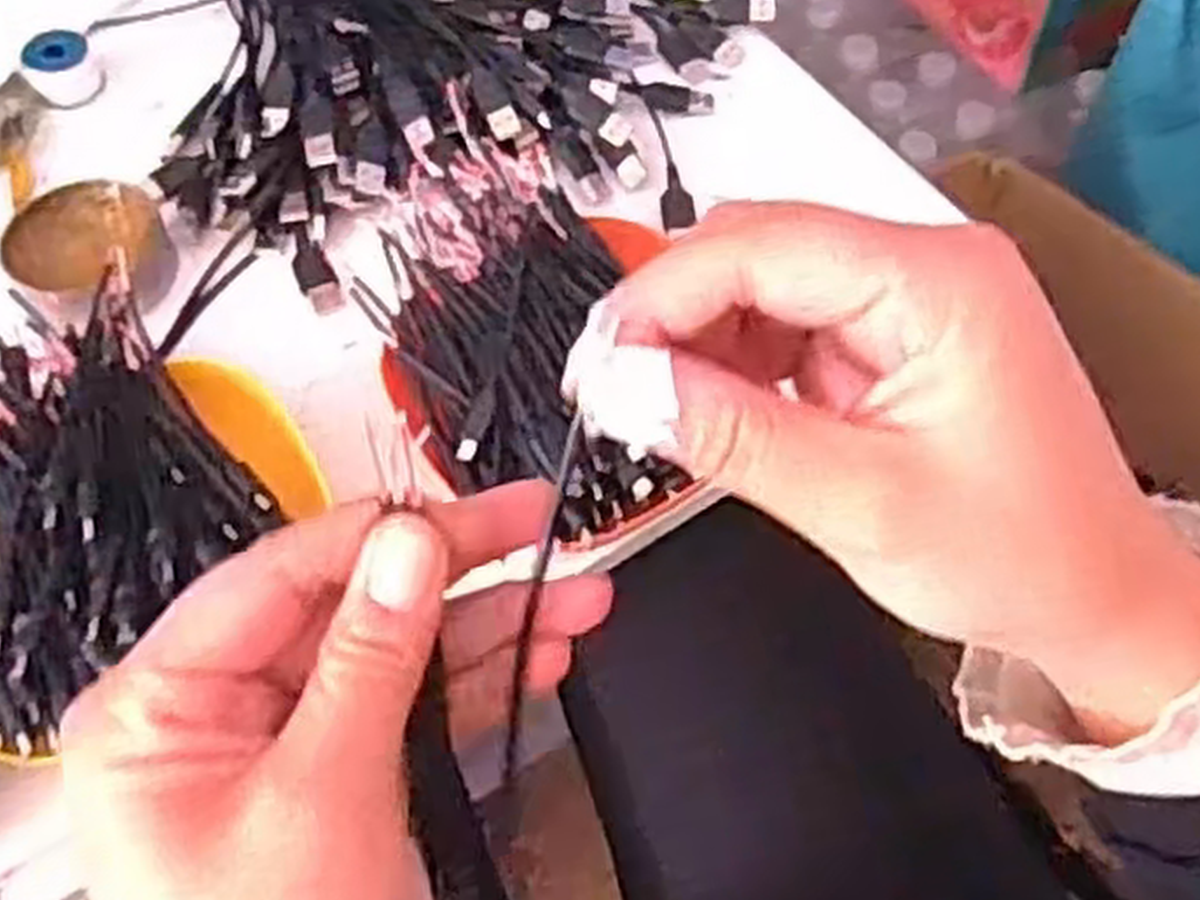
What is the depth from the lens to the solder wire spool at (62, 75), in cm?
61.1
